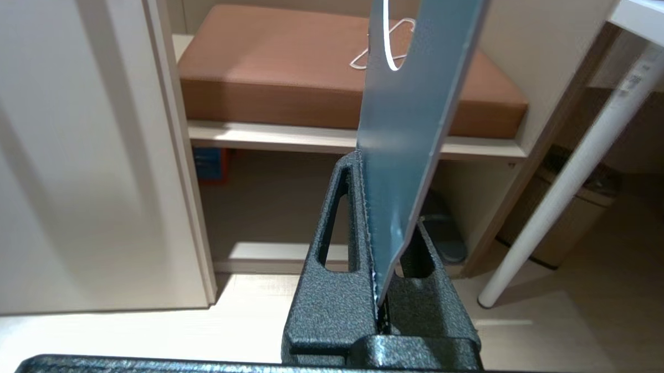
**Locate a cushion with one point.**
(x=283, y=72)

